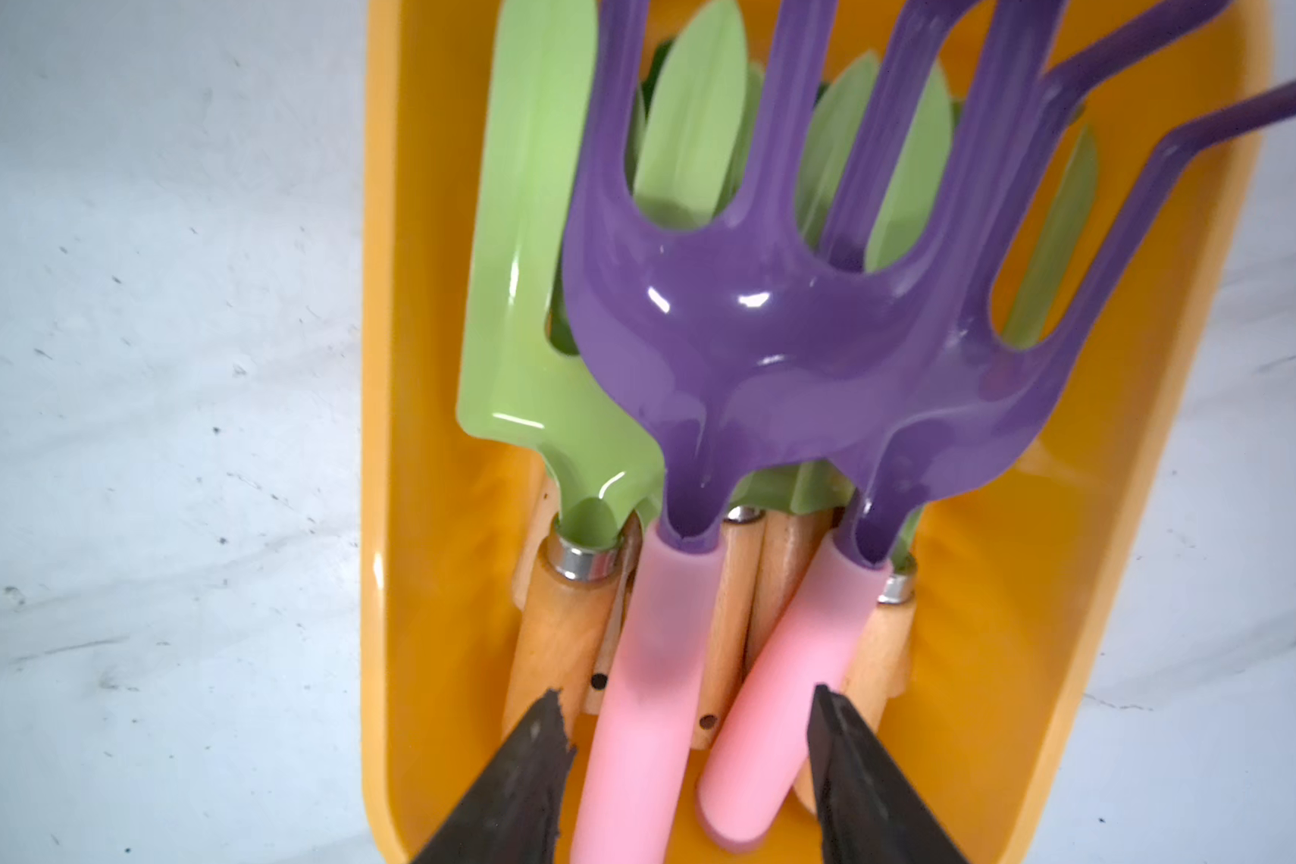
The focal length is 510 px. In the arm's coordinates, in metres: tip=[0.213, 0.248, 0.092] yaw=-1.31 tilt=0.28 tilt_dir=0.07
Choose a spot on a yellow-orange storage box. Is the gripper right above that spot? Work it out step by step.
Yellow-orange storage box: pixel (395, 374)
Going straight down, the gripper lands at: (695, 677)
Gap right in the picture ≈ -0.055 m
Gap up in the picture ≈ 0.059 m
Picture right, in the arm's axes = (cos(yaw), sin(yaw)) = (cos(-1.31), sin(-1.31)) = (0.258, -0.966)
Picture up, in the arm's axes = (-sin(yaw), cos(yaw)) = (0.966, 0.258)
Move = gap right × picture right + gap up × picture up = -0.055 × (0.258, -0.966) + 0.059 × (0.966, 0.258) = (0.043, 0.068) m
Target = tip + move = (0.213, 0.248) + (0.043, 0.068) = (0.256, 0.316) m
Length of the move = √(0.043² + 0.068²) = 0.080 m
Lined up (within 0.02 m)? 0.080 ≥ 0.02, so no
